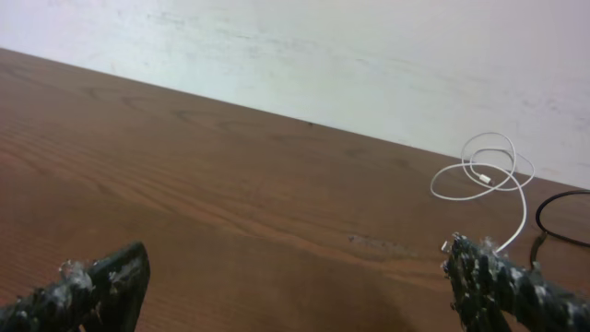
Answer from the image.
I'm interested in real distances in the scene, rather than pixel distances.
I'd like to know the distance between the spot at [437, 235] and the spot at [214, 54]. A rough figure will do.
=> Just about 52cm.
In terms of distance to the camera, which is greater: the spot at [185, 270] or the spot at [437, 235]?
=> It's the spot at [437, 235].
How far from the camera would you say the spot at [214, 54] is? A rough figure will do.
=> Maybe 61cm.
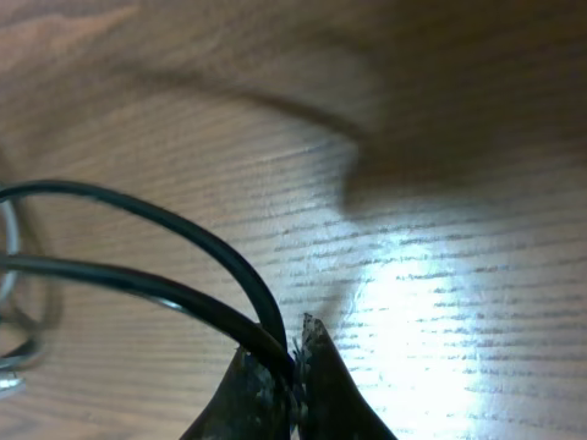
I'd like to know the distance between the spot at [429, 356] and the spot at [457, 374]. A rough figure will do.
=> Just about 1cm.
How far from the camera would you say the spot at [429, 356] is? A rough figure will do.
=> Maybe 14cm.
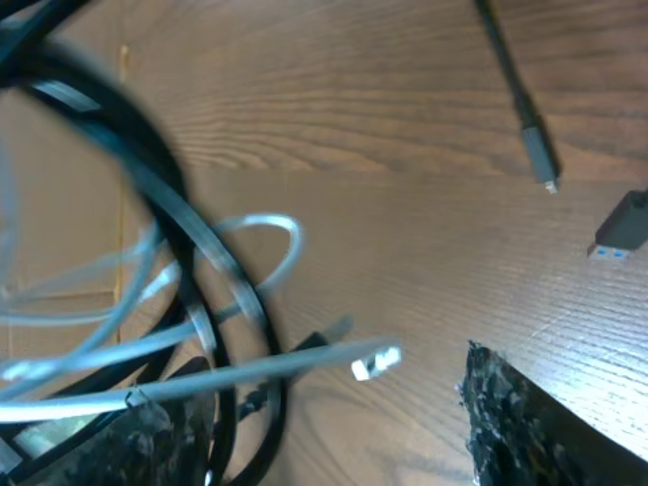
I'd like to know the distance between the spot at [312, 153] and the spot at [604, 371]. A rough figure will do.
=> Just about 27cm.
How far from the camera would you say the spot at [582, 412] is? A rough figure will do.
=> Maybe 22cm.
